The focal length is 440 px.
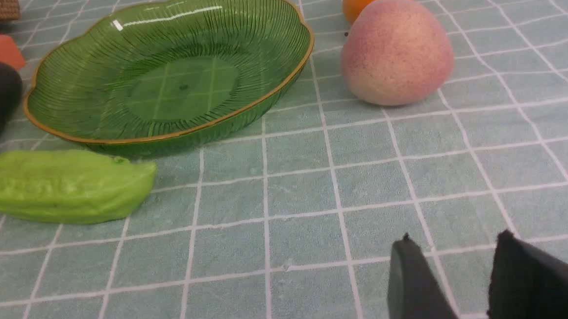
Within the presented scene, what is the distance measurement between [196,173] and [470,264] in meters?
0.193

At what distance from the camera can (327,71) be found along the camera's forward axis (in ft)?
1.331

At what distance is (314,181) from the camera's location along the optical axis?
1.002ft

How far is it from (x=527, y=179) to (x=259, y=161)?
7.00 inches

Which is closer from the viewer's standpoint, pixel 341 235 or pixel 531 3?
pixel 341 235

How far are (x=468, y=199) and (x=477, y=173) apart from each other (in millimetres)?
24

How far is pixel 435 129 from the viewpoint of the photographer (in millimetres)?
327

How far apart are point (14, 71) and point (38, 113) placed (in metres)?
0.108

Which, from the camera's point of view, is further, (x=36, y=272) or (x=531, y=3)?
(x=531, y=3)

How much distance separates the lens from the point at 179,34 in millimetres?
479

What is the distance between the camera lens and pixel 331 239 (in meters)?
0.268

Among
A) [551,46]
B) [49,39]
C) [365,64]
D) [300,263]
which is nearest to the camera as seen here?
[300,263]

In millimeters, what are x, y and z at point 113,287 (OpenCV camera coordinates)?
(-101, 76, 264)

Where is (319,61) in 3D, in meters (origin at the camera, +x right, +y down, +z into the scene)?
(0.034, -0.093, 0.421)

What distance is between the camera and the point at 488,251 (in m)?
0.247

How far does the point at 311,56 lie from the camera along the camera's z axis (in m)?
0.430

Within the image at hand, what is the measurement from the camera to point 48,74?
40.9cm

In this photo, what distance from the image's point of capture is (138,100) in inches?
16.36

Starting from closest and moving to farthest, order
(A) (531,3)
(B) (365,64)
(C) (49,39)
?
(B) (365,64), (A) (531,3), (C) (49,39)

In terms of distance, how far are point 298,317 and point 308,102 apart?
0.193 meters

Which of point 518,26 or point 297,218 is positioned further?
point 518,26

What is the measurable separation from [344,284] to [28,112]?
10.81 inches

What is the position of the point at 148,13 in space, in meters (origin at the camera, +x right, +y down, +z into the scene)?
(-0.143, -0.153, 0.472)
